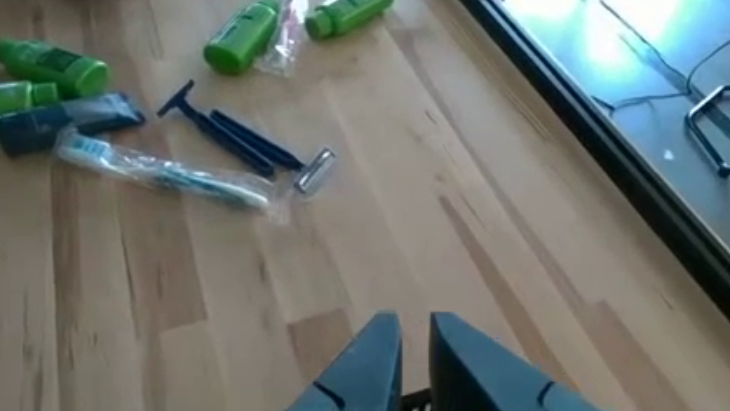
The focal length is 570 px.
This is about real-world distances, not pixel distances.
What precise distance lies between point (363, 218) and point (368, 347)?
318 mm

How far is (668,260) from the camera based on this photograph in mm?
391

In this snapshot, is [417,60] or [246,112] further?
[417,60]

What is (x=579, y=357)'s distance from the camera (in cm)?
33.9

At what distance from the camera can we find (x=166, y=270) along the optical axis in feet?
1.20

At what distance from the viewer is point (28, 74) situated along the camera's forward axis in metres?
0.47

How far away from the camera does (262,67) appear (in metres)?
0.51

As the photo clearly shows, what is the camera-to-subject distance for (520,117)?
485 mm

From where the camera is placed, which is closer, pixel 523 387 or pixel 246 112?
pixel 523 387

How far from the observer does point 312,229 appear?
0.40 metres

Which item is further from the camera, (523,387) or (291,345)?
(291,345)

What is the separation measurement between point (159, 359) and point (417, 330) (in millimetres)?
155

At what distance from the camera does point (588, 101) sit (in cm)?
47.7

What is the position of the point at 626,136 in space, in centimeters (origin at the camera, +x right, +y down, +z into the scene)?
(20.8, -5.5, 45.0)

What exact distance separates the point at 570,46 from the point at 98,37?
1.92 m

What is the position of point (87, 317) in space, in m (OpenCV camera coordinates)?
(-0.170, 0.069, 0.341)

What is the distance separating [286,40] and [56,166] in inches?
8.81
